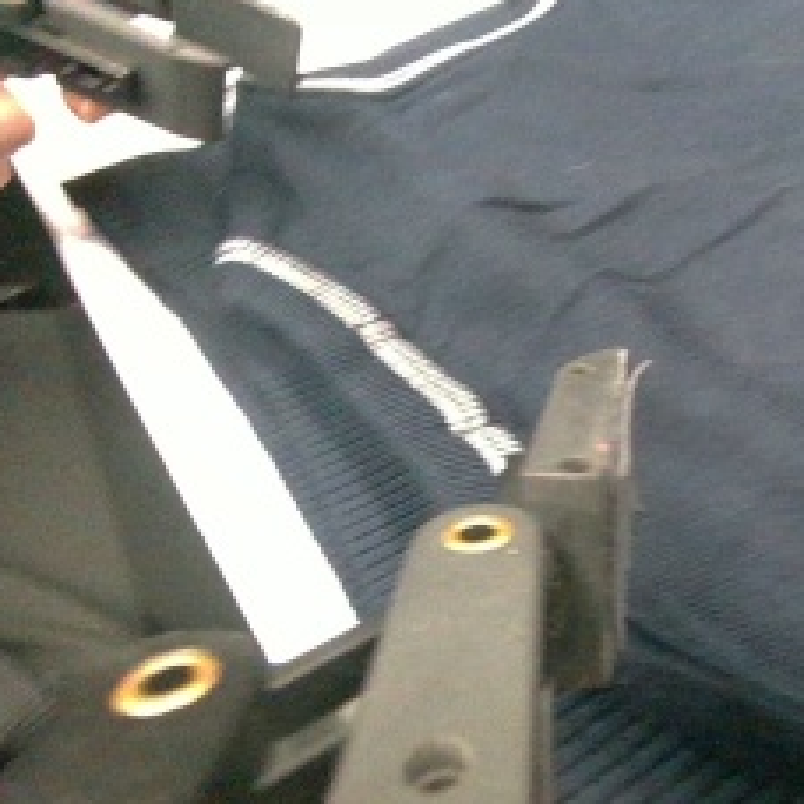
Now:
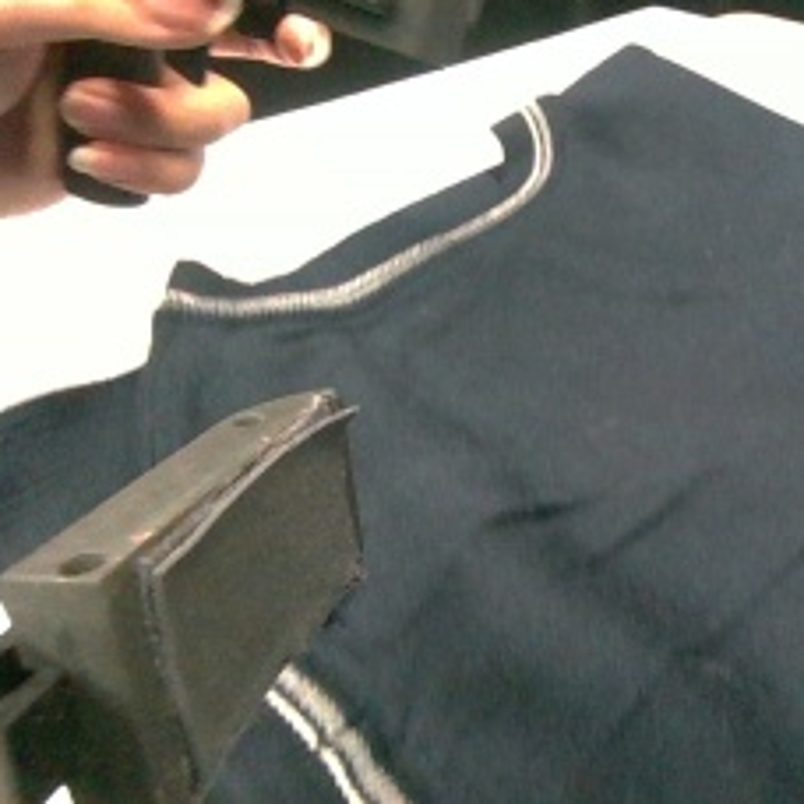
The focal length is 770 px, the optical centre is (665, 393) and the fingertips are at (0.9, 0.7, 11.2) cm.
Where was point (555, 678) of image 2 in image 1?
[522, 290]
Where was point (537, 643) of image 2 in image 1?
[511, 277]
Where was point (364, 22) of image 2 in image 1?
out of view
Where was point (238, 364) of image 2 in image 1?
[297, 122]
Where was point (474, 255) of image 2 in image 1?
[490, 56]
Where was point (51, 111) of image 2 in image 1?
out of view
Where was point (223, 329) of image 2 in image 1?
[285, 98]
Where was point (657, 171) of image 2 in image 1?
out of view
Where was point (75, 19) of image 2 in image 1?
out of view
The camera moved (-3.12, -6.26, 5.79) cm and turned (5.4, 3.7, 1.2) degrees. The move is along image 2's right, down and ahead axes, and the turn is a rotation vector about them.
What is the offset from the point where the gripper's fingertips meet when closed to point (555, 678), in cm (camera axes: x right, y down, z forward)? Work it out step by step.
Same point in image 1: (522, 290)
Lens distortion: small
Without the rotation = (522, 290) rotated by (-5.4, -3.7, -1.2) degrees = (470, 366)
Parallax in y = 366 - 678 = -312 px
Pixels from centre = 366 - 393 = -27 px
Depth = (focal length × move down - pixels from centre × move ahead) / parallax = (770 × (-6.26) - (-27) × 5.79) / (-312) = (-4820.2 - (-156.33)) / (-312) = -4663.87 / (-312) = 14.9 cm
Right of the camera = (x - centre x) × depth / focal length = (555 - 665) × 14.9 / 770 = -2.1 cm
Down from the camera = (y - centre y) × depth / focal length = (678 - 393) × 14.9 / 770 = 5.5 cm
From the fingertips = (right, down, depth) - fingertips = (-2.1, 5.5, 14.9) - (0.9, 0.7, 11.2) = (-3.0, 4.8, 3.7) cm
Would closing now pinch that exact spot? no
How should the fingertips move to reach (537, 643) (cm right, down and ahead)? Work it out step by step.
Same point in image 1: (511, 277)
Lens distortion: small
Without the rotation = (511, 277) rotated by (-5.4, -3.7, -1.2) degrees = (459, 353)
Parallax in y = 353 - 643 = -290 px
Pixels from centre = 353 - 393 = -40 px
Depth = (focal length × move down - pixels from centre × move ahead) / parallax = (770 × (-6.26) - (-40) × 5.79) / (-290) = (-4820.2 - (-231.6)) / (-290) = -4588.6 / (-290) = 15.8 cm
Right of the camera = (x - centre x) × depth / focal length = (537 - 665) × 15.8 / 770 = -2.6 cm
Down from the camera = (y - centre y) × depth / focal length = (643 - 393) × 15.8 / 770 = 5.1 cm
From the fingertips = (right, down, depth) - fingertips = (-2.6, 5.1, 15.8) - (0.9, 0.7, 11.2) = (-3.5, 4.4, 4.6) cm
Would closing now pinch that exact spot? no
